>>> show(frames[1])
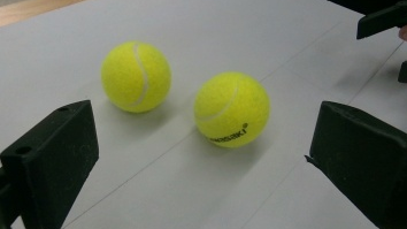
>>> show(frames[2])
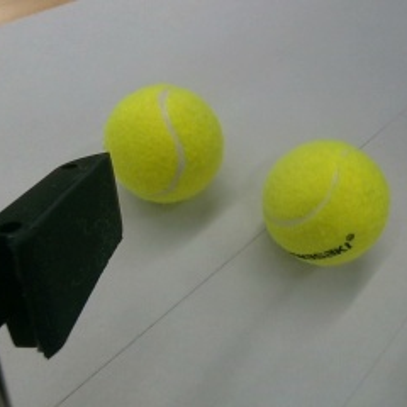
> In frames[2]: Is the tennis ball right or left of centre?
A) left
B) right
B
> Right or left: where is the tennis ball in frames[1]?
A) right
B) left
B
